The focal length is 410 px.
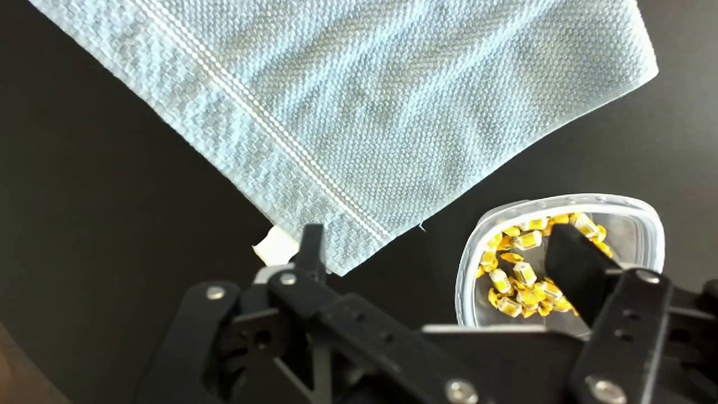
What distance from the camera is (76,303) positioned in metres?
0.416

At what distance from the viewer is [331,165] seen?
35.5 centimetres

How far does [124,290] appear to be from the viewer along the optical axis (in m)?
0.410

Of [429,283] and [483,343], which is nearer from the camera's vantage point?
[483,343]

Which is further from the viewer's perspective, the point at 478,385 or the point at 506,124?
the point at 506,124

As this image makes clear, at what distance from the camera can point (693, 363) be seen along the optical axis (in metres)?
0.115

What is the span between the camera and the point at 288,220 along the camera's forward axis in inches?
14.76

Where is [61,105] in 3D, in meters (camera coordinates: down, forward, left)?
(-0.078, 0.328, 0.239)

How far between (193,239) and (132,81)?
0.146 m

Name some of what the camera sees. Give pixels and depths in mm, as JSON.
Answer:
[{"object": "towel", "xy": [392, 112], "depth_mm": 334}]

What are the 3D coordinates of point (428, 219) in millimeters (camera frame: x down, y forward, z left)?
(15, 386, -63)

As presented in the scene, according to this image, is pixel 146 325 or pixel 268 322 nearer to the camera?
pixel 268 322

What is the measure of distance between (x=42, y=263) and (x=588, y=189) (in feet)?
1.701

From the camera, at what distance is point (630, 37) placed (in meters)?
0.300

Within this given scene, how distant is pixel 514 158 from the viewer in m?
0.362

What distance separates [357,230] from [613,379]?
317 millimetres

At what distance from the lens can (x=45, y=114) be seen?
33.1 centimetres

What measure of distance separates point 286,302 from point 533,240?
1.084 feet
